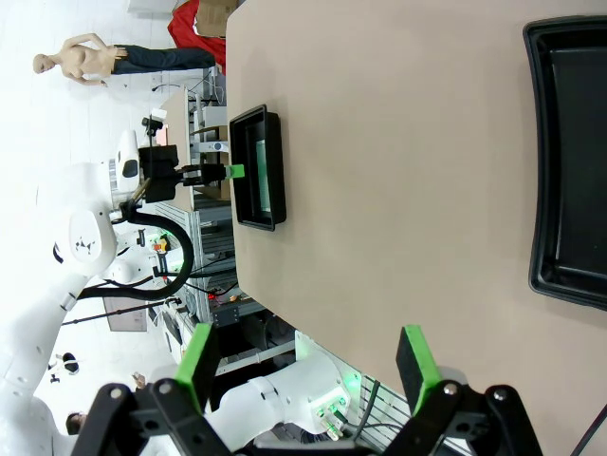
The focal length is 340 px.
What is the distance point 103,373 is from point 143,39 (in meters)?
3.18

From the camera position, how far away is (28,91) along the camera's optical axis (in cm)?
212.9

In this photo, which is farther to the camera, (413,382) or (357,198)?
(357,198)

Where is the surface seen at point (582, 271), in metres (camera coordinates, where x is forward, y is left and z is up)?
(0.185, -0.203, -0.024)

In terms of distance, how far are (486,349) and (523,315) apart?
0.05m

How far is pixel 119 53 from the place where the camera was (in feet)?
7.04

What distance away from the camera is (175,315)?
1942 mm

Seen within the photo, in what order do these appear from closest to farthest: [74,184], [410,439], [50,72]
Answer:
[410,439] < [74,184] < [50,72]

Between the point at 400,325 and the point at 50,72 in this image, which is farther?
the point at 50,72

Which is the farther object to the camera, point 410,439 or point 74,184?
point 74,184

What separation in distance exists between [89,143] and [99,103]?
1.298 feet

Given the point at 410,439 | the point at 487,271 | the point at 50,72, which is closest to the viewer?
the point at 410,439

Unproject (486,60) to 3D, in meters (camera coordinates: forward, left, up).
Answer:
(0.224, -0.151, 0.147)

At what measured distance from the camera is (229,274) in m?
1.89

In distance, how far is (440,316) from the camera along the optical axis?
310 mm

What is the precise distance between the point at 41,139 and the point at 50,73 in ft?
2.06

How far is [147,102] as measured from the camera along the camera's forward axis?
112.02 inches

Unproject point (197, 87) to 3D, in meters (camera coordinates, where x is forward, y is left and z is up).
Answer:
(3.102, 1.075, 1.524)

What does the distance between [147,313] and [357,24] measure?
9.115 ft

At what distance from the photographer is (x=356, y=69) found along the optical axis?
34.9 centimetres

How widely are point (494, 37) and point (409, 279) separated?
24.7 cm

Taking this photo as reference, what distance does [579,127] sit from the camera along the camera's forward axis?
0.17m

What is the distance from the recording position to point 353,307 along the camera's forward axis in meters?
0.42
